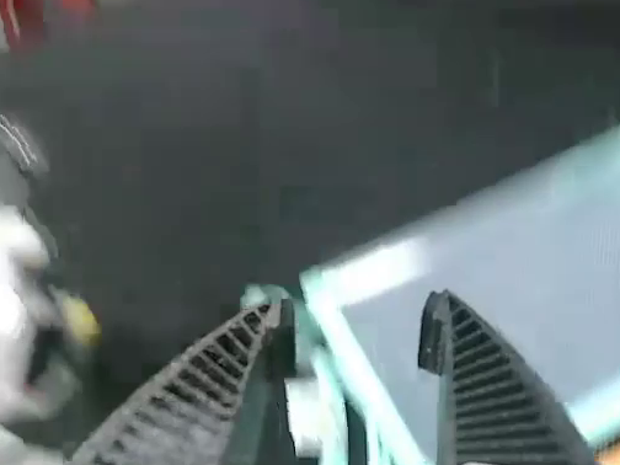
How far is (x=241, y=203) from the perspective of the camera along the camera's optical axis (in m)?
0.393

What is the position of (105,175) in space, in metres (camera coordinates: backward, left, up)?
(-0.448, 0.161, 0.045)

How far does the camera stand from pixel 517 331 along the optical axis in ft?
0.950

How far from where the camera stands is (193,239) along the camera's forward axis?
38.5cm

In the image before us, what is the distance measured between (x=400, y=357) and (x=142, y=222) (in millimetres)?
214

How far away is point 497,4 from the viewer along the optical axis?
18.60 inches

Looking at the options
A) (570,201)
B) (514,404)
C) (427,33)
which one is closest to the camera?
(514,404)

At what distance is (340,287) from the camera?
13.13 inches

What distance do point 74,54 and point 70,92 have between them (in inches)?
2.68

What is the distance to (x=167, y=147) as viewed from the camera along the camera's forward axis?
453 mm

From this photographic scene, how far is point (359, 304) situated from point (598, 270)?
0.434 feet

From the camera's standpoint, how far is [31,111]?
0.532 meters

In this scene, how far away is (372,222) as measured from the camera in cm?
35.5

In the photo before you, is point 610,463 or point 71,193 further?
point 71,193

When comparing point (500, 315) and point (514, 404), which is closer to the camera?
point (514, 404)

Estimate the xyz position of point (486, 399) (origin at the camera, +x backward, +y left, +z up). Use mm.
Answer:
(-93, -30, -28)

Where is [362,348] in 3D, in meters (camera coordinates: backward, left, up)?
(-0.306, -0.029, -0.064)

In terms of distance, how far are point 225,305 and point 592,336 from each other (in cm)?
20.6

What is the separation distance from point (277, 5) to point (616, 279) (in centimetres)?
40.6

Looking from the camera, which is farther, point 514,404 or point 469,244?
point 469,244

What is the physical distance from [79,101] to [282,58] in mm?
192

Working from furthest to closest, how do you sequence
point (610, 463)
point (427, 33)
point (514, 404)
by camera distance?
point (427, 33) > point (610, 463) > point (514, 404)

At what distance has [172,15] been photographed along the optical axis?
585mm
